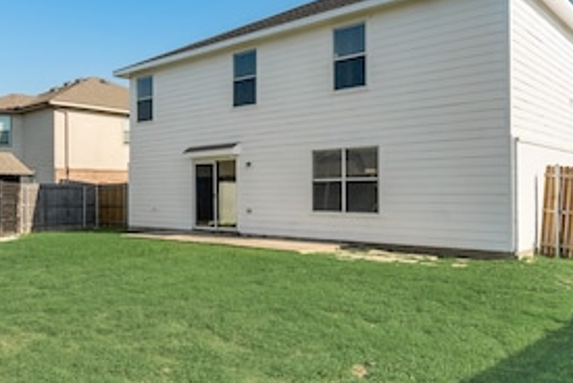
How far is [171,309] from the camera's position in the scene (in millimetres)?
6332

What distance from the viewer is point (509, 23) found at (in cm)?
1026

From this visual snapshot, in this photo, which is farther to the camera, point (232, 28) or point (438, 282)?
point (232, 28)

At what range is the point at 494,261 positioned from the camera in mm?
10053

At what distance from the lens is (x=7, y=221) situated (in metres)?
15.5

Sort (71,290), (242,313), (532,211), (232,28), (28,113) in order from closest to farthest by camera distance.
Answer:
(242,313) → (71,290) → (532,211) → (232,28) → (28,113)

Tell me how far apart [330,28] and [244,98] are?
2877 mm

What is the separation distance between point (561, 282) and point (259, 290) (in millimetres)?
4363

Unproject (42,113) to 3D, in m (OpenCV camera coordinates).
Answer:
(-11.25, -3.60, 23.83)

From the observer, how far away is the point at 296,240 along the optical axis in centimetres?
1292

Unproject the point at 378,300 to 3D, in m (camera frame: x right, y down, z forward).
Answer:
(1.06, 1.31, 6.84)

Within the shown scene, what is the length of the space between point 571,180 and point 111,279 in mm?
8850

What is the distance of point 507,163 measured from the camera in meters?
10.3

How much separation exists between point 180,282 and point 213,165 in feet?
23.7

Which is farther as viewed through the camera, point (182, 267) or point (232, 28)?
point (232, 28)

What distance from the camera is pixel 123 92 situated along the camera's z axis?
2757 cm

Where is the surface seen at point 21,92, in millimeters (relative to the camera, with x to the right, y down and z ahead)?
(-14914, -5564, 28959)

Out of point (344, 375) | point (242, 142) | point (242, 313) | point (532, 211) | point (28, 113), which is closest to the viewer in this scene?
point (344, 375)

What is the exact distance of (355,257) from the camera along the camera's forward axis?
10.4 meters

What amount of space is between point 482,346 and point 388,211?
6480 mm

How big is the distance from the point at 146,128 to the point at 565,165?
1096 cm

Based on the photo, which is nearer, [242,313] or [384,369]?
[384,369]

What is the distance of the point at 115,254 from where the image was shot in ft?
35.1
